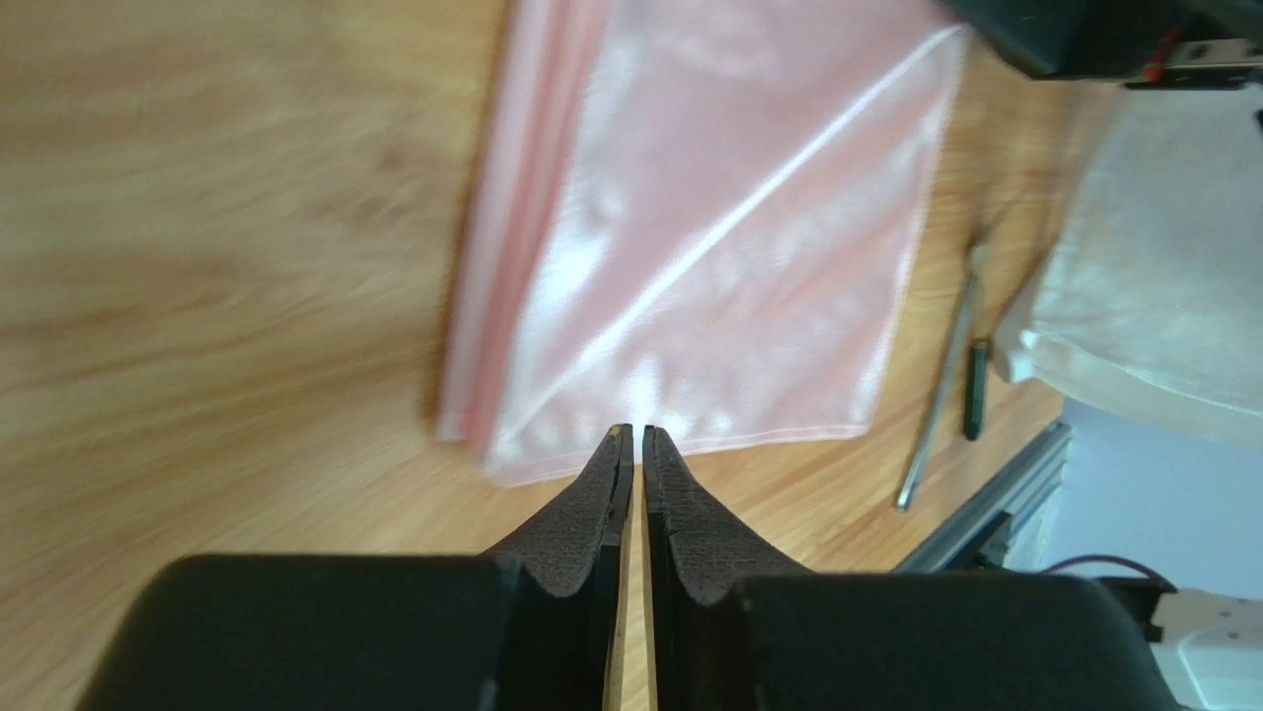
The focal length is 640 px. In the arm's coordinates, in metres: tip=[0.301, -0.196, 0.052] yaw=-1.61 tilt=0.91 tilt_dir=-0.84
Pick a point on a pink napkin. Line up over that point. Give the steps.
Pink napkin: at (716, 136)
Spot straight below the gripper: (517, 388)
Offset right in the picture: about 0.082 m
Offset up in the picture: about 0.071 m
Picture right, in the arm's axes = (cos(yaw), sin(yaw)) = (cos(-1.61), sin(-1.61)) = (-0.039, -0.999)
Picture up, in the arm's axes = (-sin(yaw), cos(yaw)) = (0.999, -0.039)
Move = offset right * picture right + offset up * picture up = 0.082 * (-0.039, -0.999) + 0.071 * (0.999, -0.039) = (0.068, -0.085) m
New position = tip + move = (0.301, -0.196) + (0.068, -0.085) = (0.369, -0.281) m
Length of the move = sqrt(0.068^2 + (-0.085)^2) = 0.109 m
Already lined up (within 0.02 m)? 0.109 >= 0.02, so no
